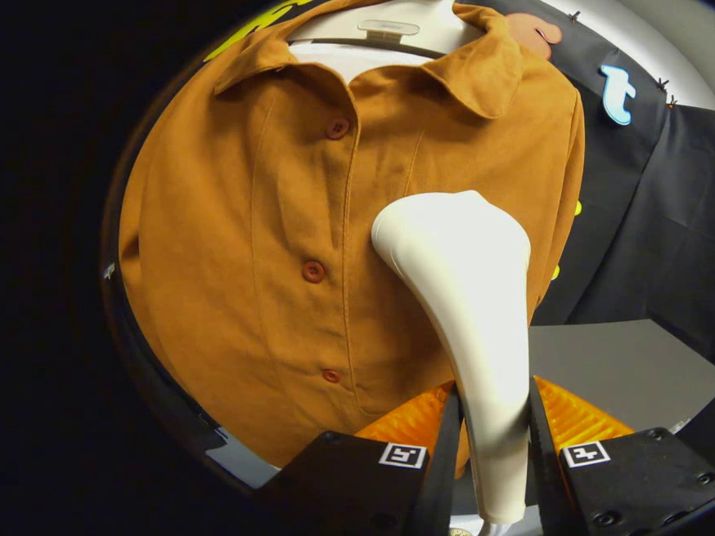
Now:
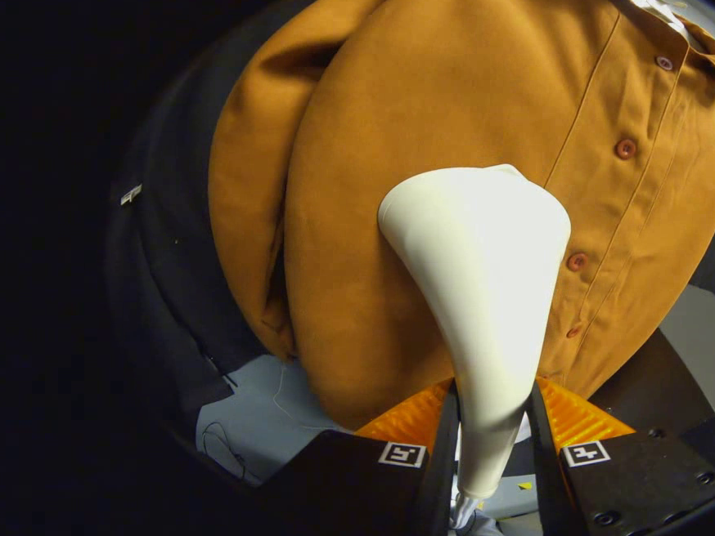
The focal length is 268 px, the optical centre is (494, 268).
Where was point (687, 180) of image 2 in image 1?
hidden
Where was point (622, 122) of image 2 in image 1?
[291, 245]
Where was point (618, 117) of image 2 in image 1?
[285, 242]
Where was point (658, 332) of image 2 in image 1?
hidden
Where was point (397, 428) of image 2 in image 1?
on the gripper
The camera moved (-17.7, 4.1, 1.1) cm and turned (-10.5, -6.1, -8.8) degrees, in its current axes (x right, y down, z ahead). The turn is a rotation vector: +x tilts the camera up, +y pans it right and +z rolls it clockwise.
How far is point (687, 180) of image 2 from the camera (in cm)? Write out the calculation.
Match in image 1: hidden, so can't triangulate
Estimated depth ≈ 16.7 cm
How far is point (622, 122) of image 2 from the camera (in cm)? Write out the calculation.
Match in image 1: (291, 245)
Lens distortion: too large to triangulate
Estimated depth ≈ 12.1 cm
